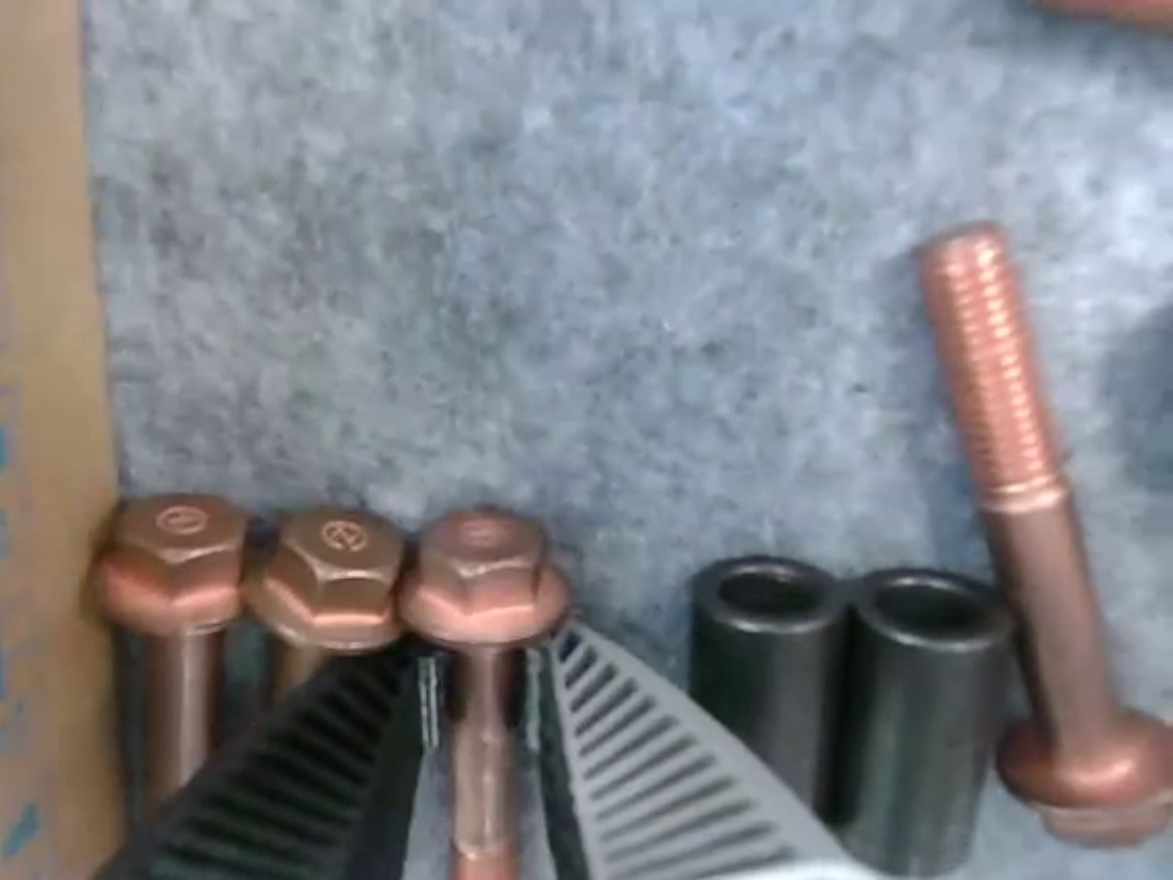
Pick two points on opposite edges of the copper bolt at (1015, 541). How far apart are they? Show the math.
Real size ≈ 7.2 cm
Opposite edges: (921, 262), (1117, 843)
Apparent size = √((1117 − 921)² + (843 − 262)²) = 613 px
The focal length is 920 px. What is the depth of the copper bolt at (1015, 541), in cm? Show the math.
Depth = focal length × real size / apparent size = 920 × 7.2 / 613 = 10.8 cm
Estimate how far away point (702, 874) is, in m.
0.081
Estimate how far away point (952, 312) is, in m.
0.097
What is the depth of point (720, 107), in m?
0.096
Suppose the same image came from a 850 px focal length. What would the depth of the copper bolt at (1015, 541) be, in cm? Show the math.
Depth = focal length × real size / apparent size = 850 × 7.2 / 613 = 10.0 cm
